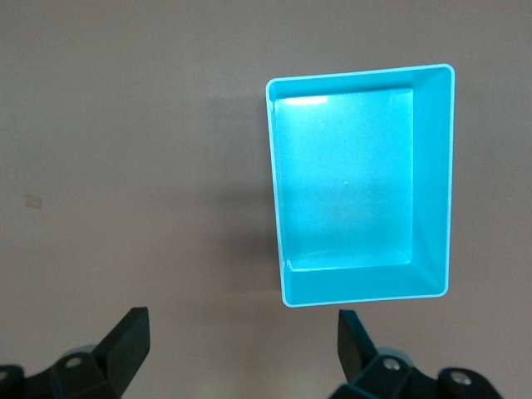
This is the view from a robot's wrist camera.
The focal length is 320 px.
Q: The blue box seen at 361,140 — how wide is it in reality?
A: Roughly 0.260 m.
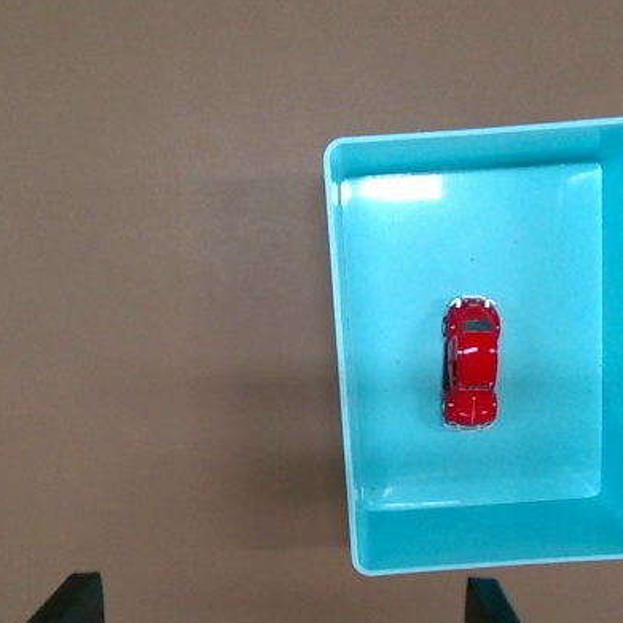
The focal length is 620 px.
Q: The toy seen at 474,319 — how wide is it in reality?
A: Roughly 0.043 m.
